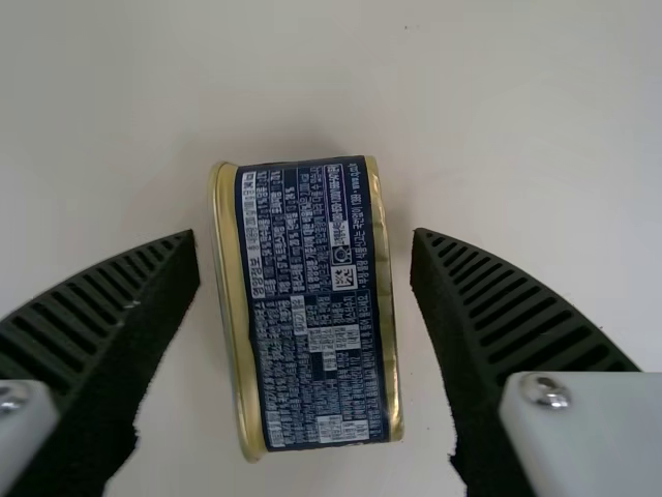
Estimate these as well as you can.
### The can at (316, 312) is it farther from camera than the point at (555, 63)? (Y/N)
N.

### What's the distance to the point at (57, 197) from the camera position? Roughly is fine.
7 in.

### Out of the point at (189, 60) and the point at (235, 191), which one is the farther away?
The point at (189, 60).

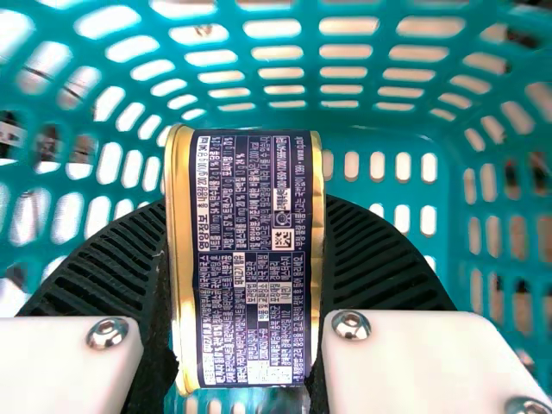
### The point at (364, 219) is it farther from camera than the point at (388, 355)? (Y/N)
Y.

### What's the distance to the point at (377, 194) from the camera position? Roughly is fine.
9 in.

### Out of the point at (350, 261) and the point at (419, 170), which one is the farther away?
The point at (419, 170).

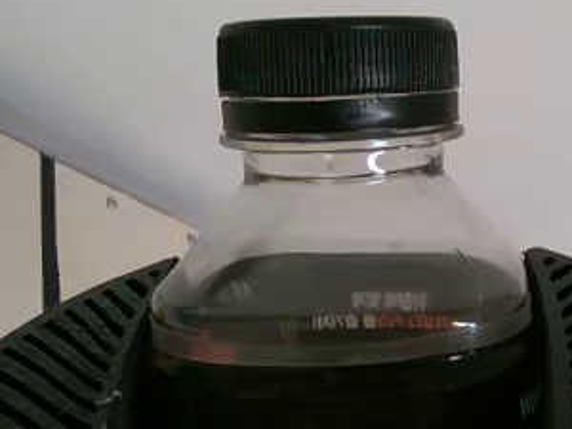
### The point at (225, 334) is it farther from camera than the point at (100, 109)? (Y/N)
N.

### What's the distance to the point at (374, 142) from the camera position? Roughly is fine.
4 in.

